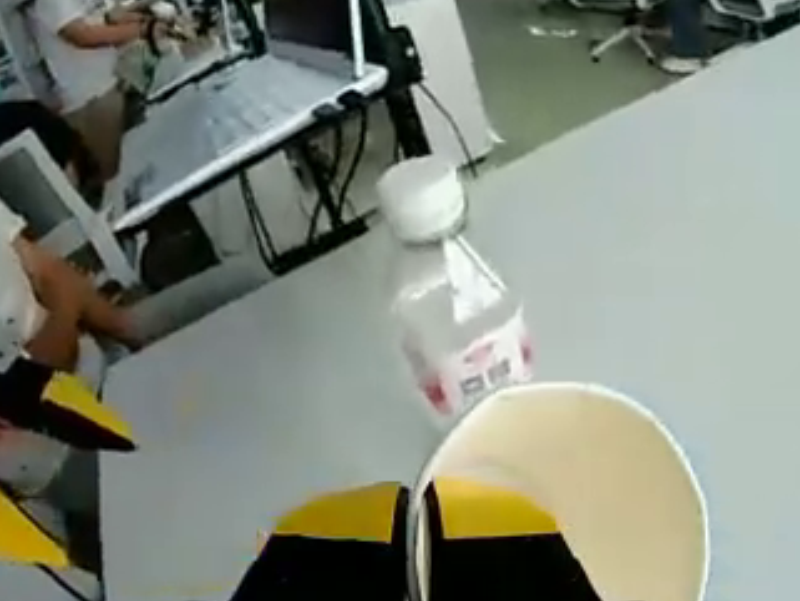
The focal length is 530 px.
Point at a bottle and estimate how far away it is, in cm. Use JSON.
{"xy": [454, 320], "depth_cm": 20.2}
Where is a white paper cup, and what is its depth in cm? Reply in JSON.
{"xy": [559, 477], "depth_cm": 11.4}
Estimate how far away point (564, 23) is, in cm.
370.1
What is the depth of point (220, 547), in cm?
26.6
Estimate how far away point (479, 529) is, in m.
0.079
